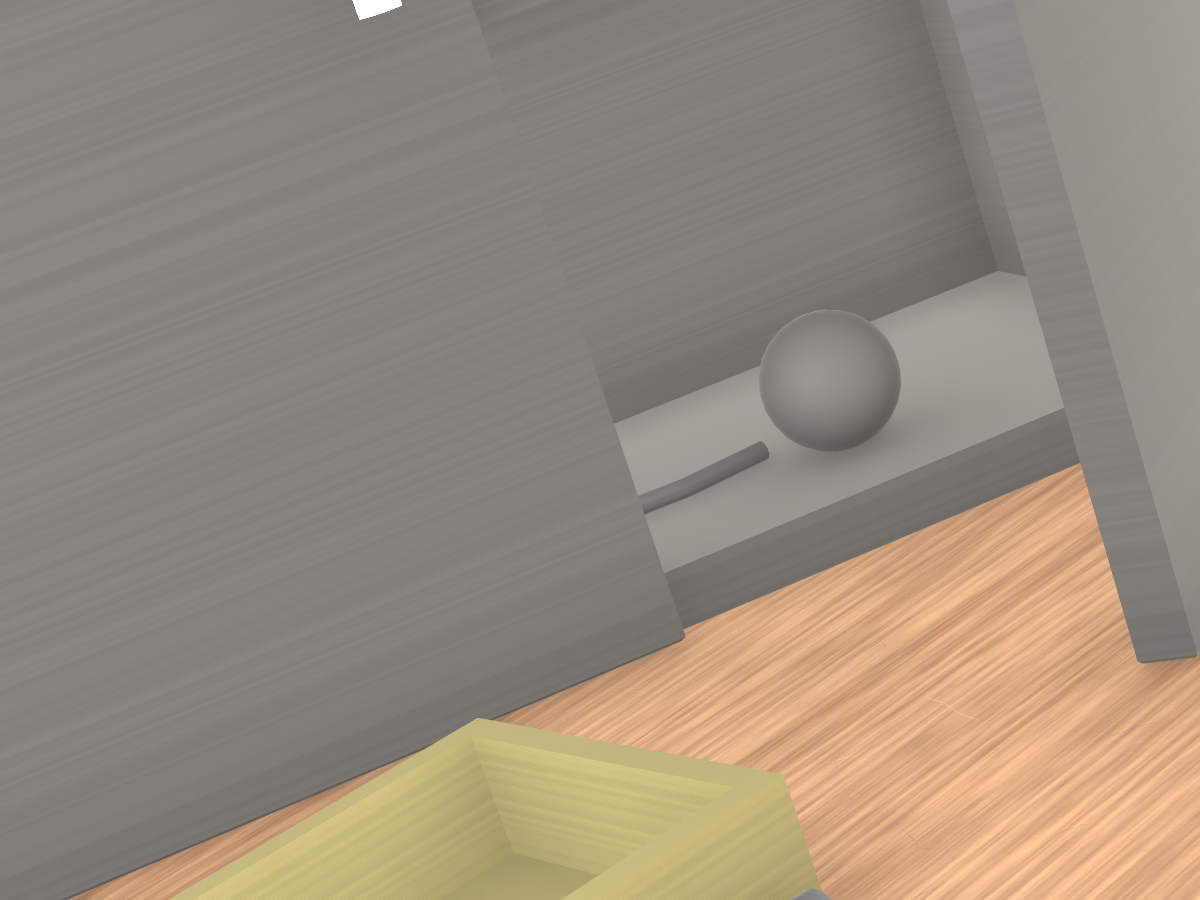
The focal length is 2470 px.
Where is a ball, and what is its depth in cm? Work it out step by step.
Position in the image: (829, 380)
Edges: (759, 380), (900, 380)
Apparent span = 900 - 759 = 141 px
True span ≈ 4.2 cm
Depth = focal length * true span / apparent span = 2470 * 4.2 / 141 = 73.6 cm
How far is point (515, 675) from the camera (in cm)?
66.7
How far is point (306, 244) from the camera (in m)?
0.63
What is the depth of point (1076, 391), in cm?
54.6
